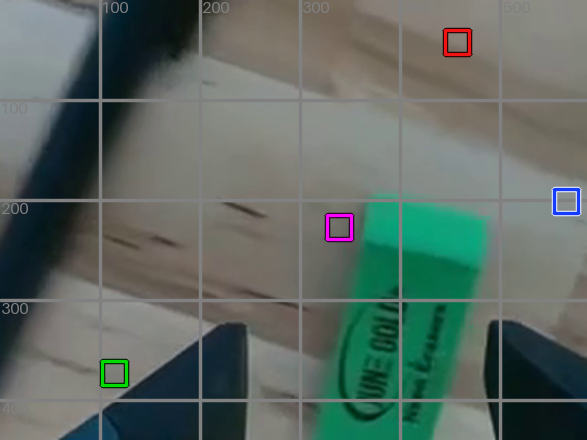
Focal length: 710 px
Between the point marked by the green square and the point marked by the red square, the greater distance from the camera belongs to the point marked by the green square.
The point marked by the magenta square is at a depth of 12 cm.
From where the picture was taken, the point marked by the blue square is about 11 cm away.
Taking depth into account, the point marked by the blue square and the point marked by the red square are 3 cm apart.
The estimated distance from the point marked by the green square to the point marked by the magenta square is 5 cm.
